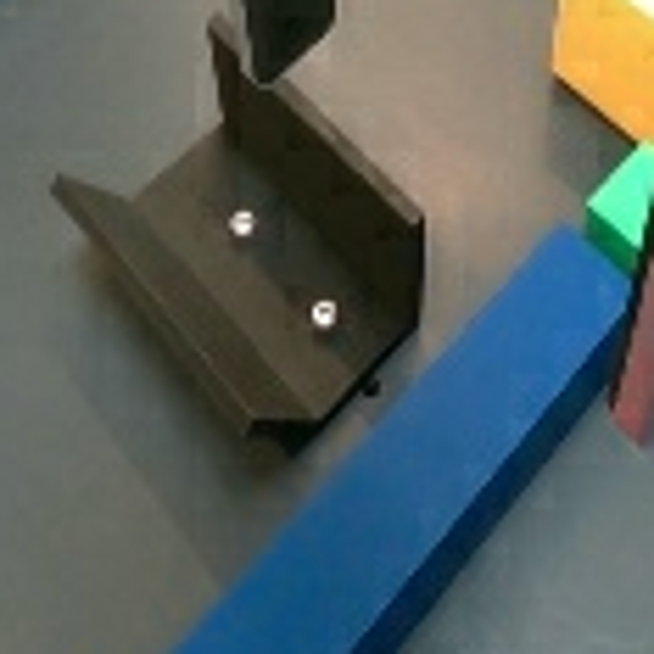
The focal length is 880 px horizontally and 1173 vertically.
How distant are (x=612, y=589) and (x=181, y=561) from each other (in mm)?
151

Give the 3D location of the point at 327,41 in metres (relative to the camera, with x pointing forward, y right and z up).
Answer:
(0.430, 0.001, 0.104)

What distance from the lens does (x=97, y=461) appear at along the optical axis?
0.332 m

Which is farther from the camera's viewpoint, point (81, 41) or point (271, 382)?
point (81, 41)

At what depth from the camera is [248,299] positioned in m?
0.354

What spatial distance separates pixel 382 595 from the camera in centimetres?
26.1

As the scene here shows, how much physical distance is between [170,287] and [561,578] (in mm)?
164

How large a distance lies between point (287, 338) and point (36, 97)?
0.546ft

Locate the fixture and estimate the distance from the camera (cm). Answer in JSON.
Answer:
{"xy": [254, 265], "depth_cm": 36.1}

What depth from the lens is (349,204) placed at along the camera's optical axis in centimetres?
33.9

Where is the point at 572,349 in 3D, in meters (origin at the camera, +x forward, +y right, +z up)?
(0.296, 0.085, -0.006)

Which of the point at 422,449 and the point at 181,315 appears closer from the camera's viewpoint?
the point at 422,449

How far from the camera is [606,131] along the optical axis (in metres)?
0.393

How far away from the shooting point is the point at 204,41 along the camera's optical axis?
0.434m

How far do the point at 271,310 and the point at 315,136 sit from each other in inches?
2.14

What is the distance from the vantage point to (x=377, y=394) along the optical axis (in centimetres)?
33.7

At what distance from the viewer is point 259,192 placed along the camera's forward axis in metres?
0.379

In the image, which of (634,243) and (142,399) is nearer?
(634,243)
